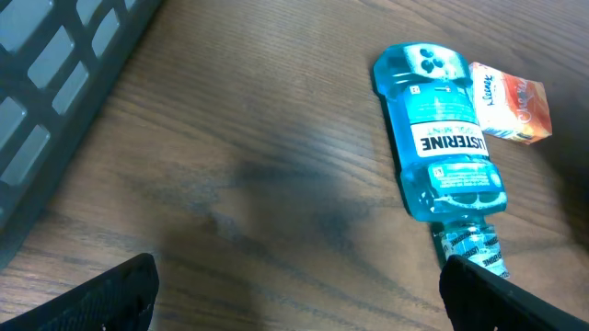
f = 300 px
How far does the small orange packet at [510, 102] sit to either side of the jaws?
Right: 17.4 centimetres.
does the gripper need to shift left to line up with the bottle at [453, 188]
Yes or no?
No.
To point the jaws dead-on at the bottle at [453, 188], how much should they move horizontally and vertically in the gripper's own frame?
Right: 10.0 centimetres, down: 2.4 centimetres.
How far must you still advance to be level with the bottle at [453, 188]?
~9.3 centimetres.
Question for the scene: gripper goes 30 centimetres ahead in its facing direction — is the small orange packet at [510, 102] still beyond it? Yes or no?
No.
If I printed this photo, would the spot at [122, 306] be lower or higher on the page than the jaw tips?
Lower.
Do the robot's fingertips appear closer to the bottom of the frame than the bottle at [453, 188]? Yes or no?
Yes.
